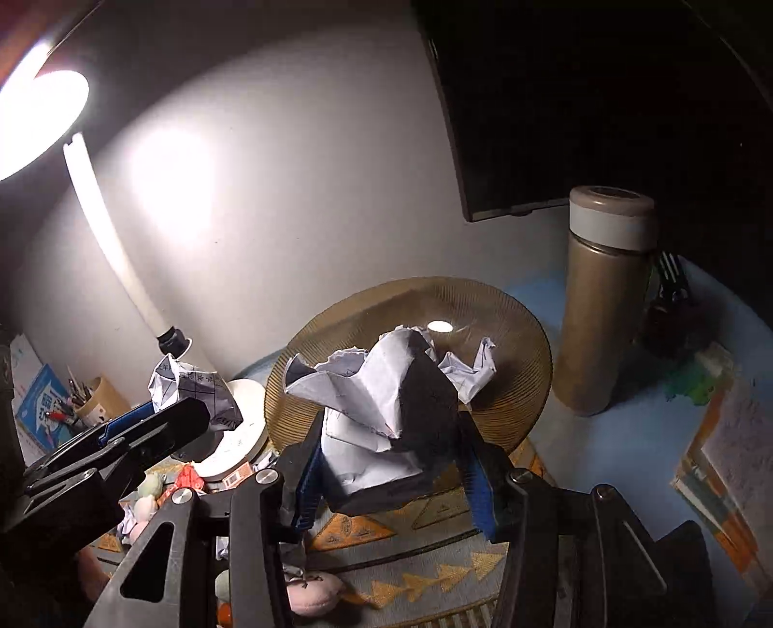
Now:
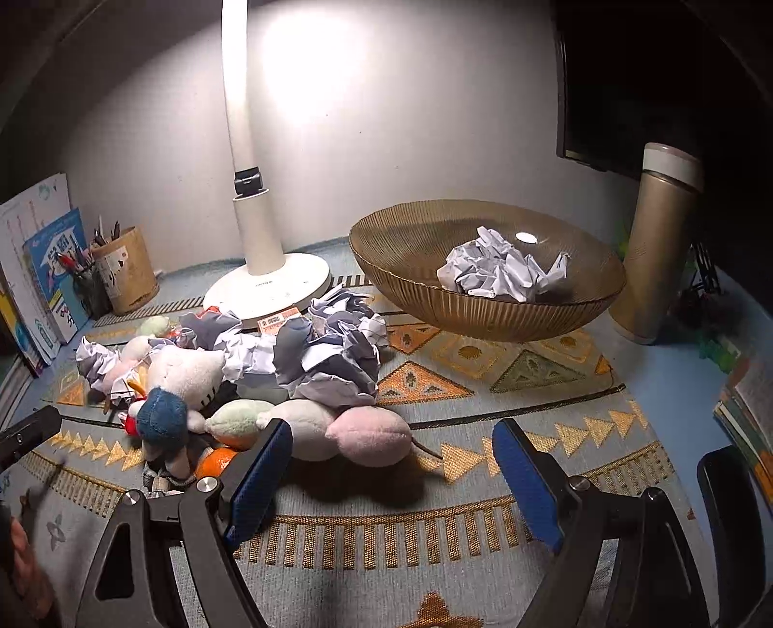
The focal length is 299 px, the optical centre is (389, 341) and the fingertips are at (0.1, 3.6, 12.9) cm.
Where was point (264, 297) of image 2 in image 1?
[222, 452]
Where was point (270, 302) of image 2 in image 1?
[227, 455]
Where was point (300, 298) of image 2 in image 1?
[250, 447]
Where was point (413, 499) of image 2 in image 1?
[355, 620]
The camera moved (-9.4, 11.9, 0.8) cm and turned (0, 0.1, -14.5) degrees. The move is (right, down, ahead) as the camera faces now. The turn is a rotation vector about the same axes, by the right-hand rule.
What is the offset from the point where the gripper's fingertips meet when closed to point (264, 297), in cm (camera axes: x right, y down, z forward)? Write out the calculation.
Same point in image 1: (222, 452)
Lens distortion: too large to triangulate
Estimated depth ≈ 29.3 cm
Right of the camera ≈ -13.1 cm
Down from the camera ≈ -4.7 cm
Offset = (right, down, depth) − fingertips = (-13.1, -4.7, 29.3) − (0.1, 3.6, 12.9) = (-13.2, -8.3, 16.4) cm
Between the fingers? no
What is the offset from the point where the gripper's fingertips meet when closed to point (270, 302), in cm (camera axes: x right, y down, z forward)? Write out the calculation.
Same point in image 1: (227, 455)
Lens distortion: too large to triangulate
Estimated depth ≈ 28.5 cm
Right of the camera ≈ -12.1 cm
Down from the camera ≈ -4.1 cm
Offset = (right, down, depth) − fingertips = (-12.1, -4.1, 28.5) − (0.1, 3.6, 12.9) = (-12.2, -7.7, 15.6) cm
Between the fingers? no
